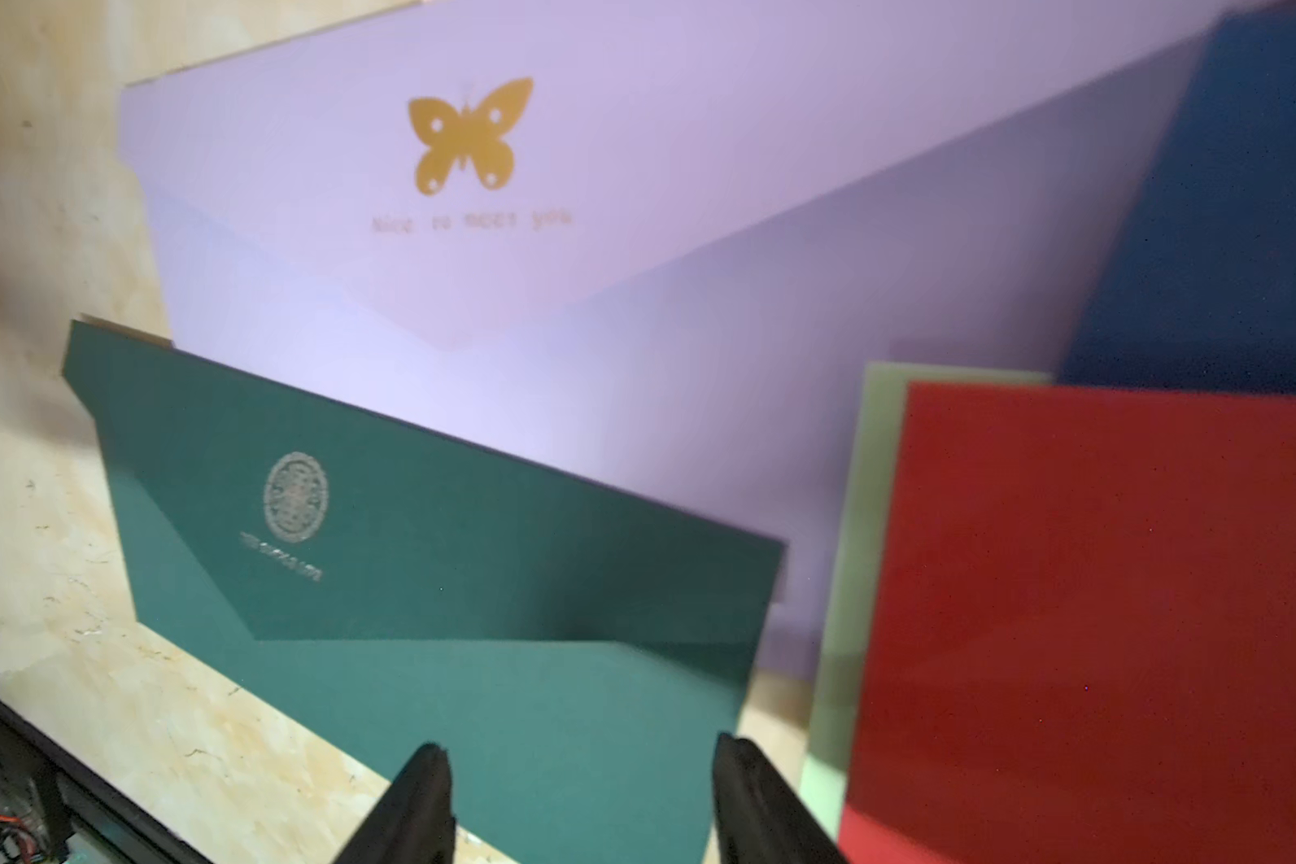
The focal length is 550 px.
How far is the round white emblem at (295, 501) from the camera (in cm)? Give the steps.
True span ≈ 2.6 cm
Edge pixels: (295, 451), (295, 542)
Span in the image = 542 - 451 = 91 px
Depth = focal length · true span / span in the image = 550 · 2.6 / 91 = 15.7 cm
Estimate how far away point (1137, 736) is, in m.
0.075
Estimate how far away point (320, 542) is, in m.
0.154
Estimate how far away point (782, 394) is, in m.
0.091
